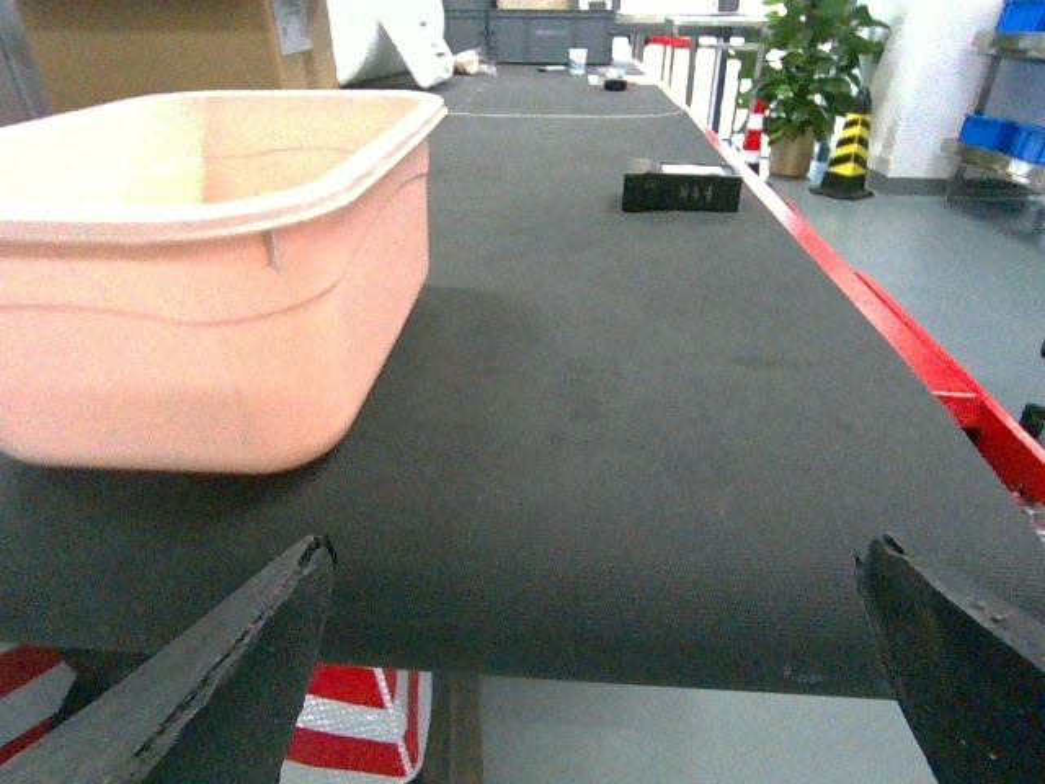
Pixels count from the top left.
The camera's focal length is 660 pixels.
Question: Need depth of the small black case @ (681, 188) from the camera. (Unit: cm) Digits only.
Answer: 78.3

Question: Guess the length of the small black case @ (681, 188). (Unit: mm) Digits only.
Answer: 143

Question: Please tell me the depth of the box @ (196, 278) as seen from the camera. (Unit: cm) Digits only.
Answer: 25.2

